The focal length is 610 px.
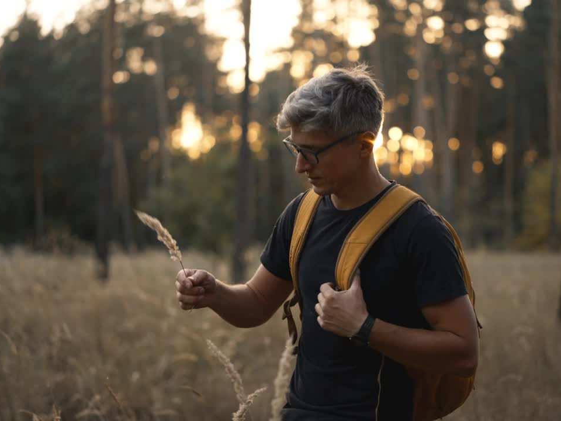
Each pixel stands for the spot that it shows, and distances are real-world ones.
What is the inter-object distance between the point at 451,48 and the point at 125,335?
1138 inches

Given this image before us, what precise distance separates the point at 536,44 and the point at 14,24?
2725 cm

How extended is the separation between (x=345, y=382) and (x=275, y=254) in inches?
27.3

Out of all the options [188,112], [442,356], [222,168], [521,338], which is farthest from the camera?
[188,112]

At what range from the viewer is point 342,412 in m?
2.13

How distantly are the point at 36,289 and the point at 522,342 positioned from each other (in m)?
6.87

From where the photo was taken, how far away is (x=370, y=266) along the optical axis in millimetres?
2126

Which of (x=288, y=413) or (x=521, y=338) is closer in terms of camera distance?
(x=288, y=413)

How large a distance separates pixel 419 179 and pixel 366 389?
25.8m

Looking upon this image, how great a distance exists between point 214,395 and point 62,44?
34.7m

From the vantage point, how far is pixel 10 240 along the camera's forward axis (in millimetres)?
34226

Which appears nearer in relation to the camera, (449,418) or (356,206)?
(356,206)

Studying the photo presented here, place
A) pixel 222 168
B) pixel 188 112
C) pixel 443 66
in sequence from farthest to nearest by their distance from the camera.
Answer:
pixel 188 112 > pixel 443 66 > pixel 222 168

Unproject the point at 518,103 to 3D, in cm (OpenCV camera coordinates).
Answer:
(1548, -699, 3882)

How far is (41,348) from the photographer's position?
236 inches

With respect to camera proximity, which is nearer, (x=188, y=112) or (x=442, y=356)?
(x=442, y=356)

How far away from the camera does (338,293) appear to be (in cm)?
197

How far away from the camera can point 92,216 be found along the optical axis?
124 ft

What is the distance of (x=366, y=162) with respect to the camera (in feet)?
7.40

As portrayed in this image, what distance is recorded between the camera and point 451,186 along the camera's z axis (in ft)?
88.9

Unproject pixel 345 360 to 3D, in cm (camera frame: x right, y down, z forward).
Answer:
(24, 54, 219)

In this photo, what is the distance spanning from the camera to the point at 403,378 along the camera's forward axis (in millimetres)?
2216

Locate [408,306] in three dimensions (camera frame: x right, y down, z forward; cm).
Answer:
(46, 35, 216)
